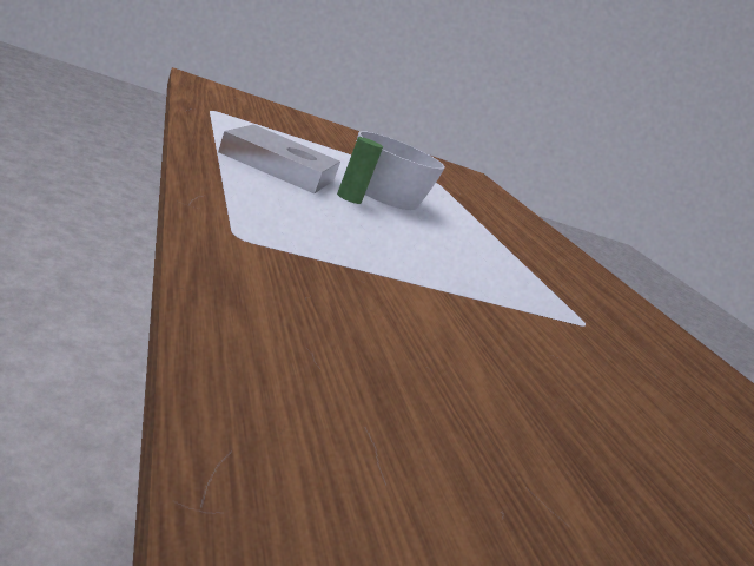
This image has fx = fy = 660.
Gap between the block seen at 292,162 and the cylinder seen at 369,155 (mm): 16 mm
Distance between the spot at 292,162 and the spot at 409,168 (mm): 135 mm
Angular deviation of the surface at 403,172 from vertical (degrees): 9°
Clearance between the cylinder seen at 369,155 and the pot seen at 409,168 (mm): 18 mm
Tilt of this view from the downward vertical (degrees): 70°
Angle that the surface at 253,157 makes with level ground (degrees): 90°
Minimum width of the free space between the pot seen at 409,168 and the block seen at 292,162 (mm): 18 mm
